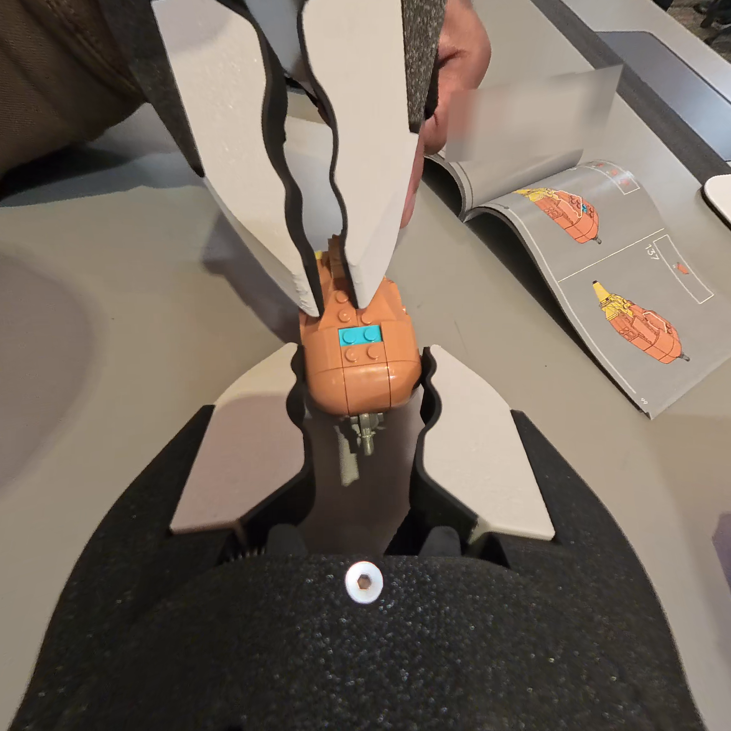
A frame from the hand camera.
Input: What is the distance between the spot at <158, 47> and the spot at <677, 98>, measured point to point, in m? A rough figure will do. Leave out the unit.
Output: 0.52
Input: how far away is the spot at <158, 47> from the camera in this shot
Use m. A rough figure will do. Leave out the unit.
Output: 0.09
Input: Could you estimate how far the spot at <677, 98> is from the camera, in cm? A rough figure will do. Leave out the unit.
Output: 34
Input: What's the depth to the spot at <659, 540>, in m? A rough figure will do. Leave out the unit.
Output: 0.16
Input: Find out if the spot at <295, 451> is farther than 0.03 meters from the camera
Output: yep
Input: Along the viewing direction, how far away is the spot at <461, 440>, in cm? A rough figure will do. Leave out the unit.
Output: 8
